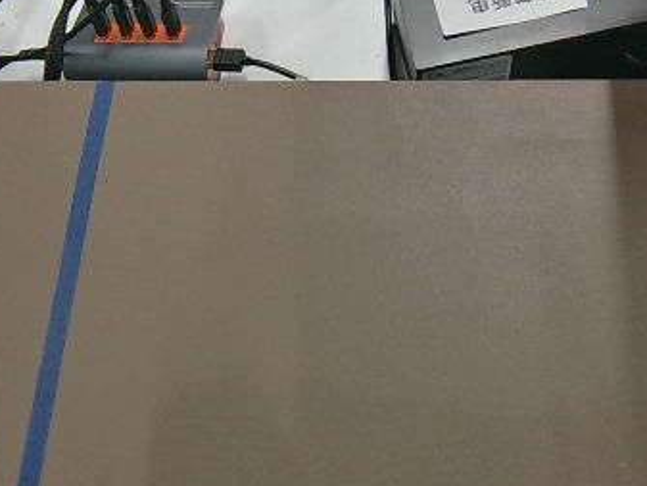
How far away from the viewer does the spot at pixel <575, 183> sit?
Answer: Along the camera's viewing axis, the spot at pixel <575, 183> is 0.405 m out.
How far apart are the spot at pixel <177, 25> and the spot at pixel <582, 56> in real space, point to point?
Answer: The spot at pixel <177, 25> and the spot at pixel <582, 56> sit about 0.241 m from each other.
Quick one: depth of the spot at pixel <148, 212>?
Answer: The spot at pixel <148, 212> sits 0.428 m from the camera.
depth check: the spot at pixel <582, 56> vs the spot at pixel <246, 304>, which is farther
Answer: Of the spot at pixel <582, 56> and the spot at pixel <246, 304>, the one with the larger depth is the spot at pixel <582, 56>.
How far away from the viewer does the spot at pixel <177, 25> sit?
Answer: From where the picture was taken, the spot at pixel <177, 25> is about 0.543 m away.
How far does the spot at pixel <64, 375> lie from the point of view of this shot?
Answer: The spot at pixel <64, 375> appears at a camera distance of 0.406 m.
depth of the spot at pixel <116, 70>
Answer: The spot at pixel <116, 70> sits 0.543 m from the camera.
